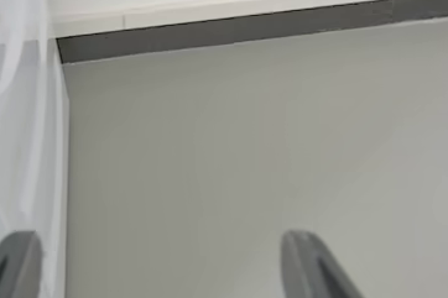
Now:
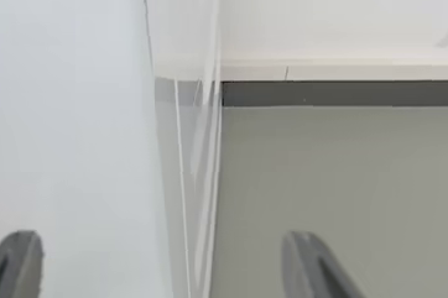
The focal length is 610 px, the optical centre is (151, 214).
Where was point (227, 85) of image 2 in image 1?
[64, 41]
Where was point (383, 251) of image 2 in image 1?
[225, 177]
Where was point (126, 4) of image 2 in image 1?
out of view
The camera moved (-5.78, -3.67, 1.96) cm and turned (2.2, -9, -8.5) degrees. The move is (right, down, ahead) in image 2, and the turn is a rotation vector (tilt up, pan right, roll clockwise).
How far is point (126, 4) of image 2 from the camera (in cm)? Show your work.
Same point in image 1: out of view, so can't triangulate
Estimated depth ≈ 20.5 cm
